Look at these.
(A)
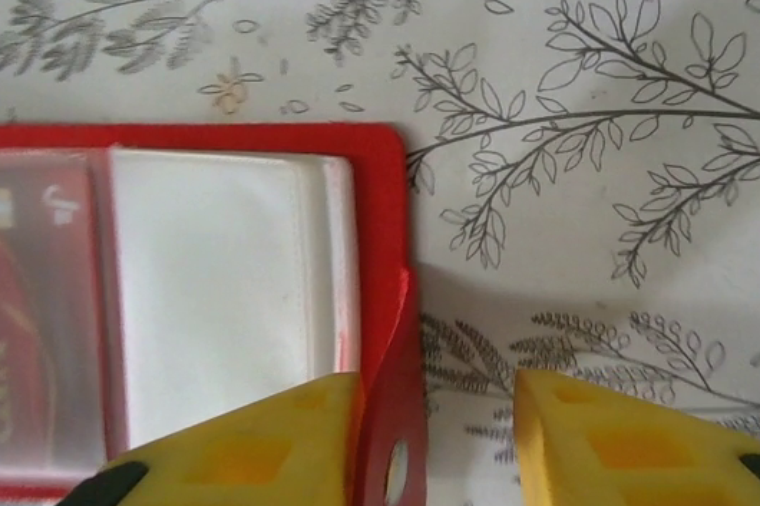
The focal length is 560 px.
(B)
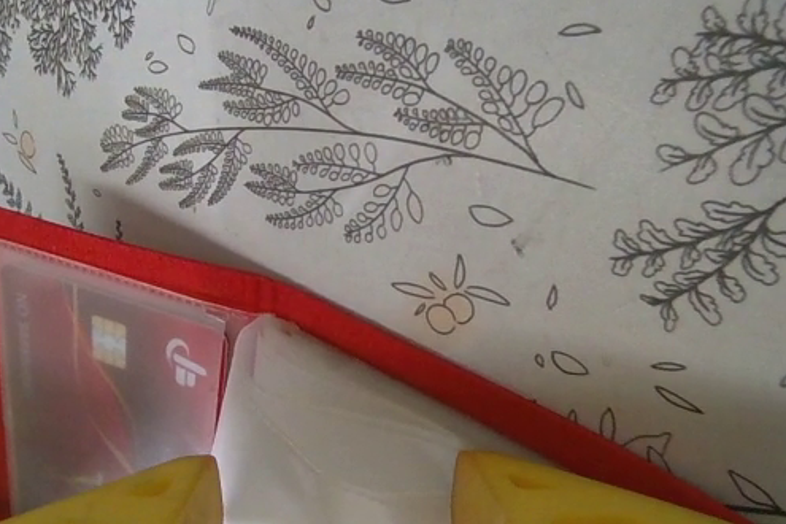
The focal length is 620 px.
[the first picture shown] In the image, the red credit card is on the left.
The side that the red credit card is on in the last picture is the left.
